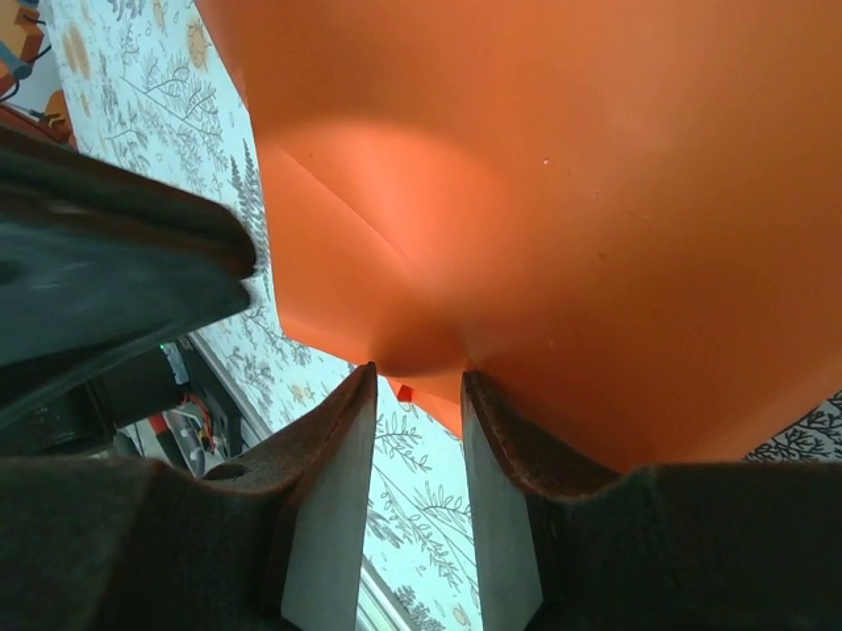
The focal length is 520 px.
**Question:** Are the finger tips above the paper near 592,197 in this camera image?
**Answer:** No.

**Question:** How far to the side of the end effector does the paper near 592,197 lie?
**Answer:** I'd say 3.4cm right.

